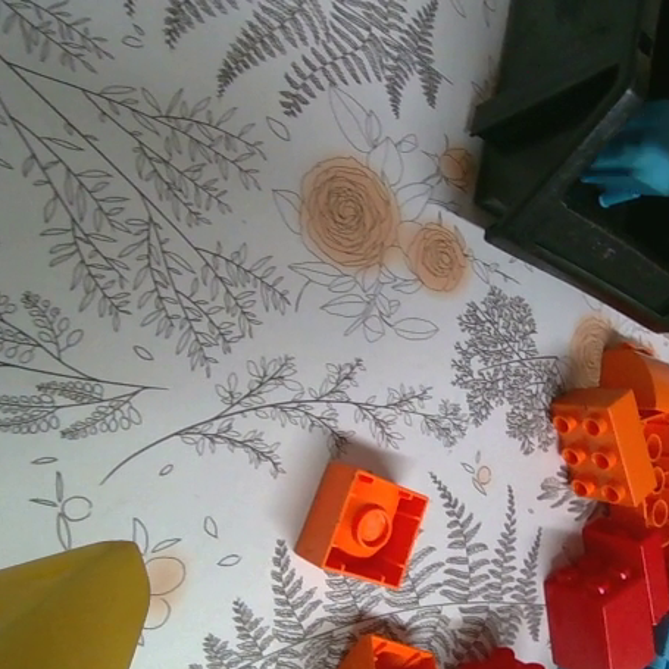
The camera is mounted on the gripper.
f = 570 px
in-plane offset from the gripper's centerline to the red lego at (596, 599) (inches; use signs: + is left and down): -2.9, +4.8
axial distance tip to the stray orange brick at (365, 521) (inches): 2.8
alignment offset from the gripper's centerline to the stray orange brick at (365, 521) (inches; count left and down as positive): +0.7, +2.2
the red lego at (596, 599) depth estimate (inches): 9.3
